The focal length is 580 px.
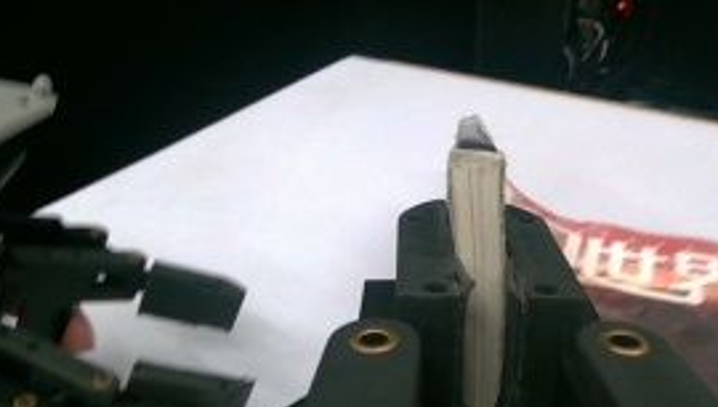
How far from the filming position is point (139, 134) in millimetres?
980

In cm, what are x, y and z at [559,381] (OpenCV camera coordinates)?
(2.7, 2.4, 7.4)

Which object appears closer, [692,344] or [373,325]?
[373,325]

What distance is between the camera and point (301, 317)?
301 millimetres

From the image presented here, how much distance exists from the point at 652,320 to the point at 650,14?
173.2cm

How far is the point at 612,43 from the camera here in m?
1.750

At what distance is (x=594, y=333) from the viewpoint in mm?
70

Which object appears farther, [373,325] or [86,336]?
[86,336]

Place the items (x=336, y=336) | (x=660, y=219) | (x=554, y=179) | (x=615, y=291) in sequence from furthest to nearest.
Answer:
(x=554, y=179)
(x=660, y=219)
(x=615, y=291)
(x=336, y=336)

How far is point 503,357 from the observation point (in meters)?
0.082

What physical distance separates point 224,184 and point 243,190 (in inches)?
0.69

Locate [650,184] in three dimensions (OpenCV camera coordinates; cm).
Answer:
(18.8, -1.2, 35.6)

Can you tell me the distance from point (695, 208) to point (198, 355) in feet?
0.959

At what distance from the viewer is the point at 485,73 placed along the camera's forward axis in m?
1.515

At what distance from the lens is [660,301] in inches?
10.18

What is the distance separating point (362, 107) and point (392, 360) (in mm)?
455

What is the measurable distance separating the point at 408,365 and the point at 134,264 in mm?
205

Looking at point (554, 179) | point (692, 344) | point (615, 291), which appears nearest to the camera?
point (692, 344)

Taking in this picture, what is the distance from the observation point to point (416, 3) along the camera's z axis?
1344 millimetres

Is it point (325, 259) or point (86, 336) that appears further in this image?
point (325, 259)

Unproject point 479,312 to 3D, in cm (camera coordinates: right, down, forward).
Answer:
(1.8, 1.6, 8.2)

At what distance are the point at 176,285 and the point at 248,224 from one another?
5.13 inches

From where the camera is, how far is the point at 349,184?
1.328 feet
